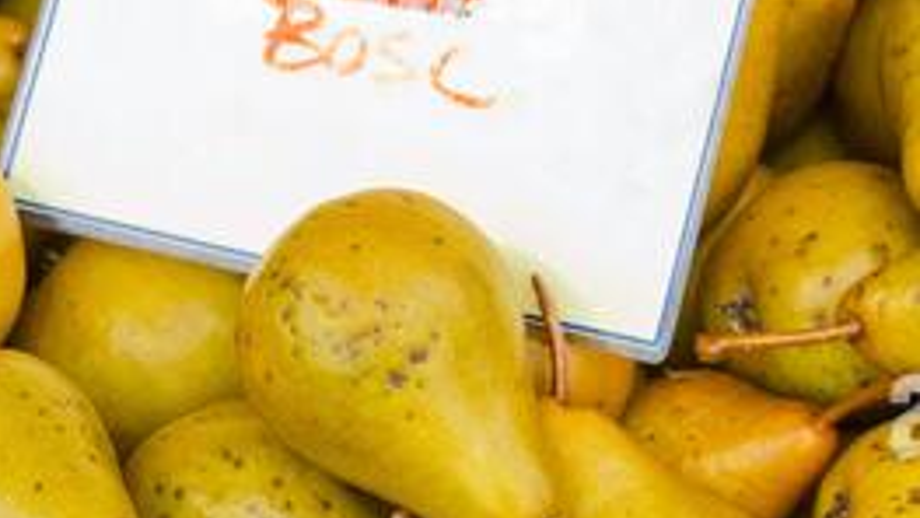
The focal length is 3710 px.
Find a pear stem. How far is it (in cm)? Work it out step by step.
Pixel: (771, 341)
Endpoints: (694, 348), (858, 330)
Span in the image = √((858 − 694)² + (348 − 330)²) = 165 px
Real span ≈ 3.7 cm
Depth = focal length × real span / span in the image = 3710 × 3.7 / 165 = 83.2 cm
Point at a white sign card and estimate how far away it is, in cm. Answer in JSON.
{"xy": [390, 33], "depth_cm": 87.1}
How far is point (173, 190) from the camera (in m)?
0.86
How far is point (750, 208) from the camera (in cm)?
88.7
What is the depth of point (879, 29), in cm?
90.7
